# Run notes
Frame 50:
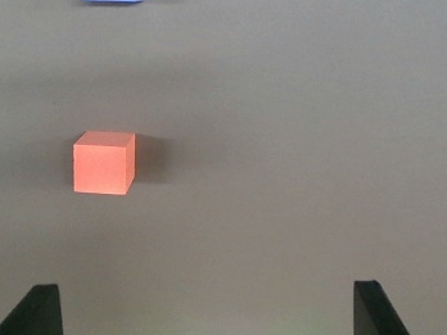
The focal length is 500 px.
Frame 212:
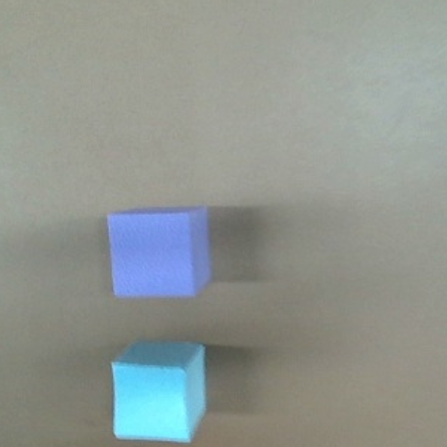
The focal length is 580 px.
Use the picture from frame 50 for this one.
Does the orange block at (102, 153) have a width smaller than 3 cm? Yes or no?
no
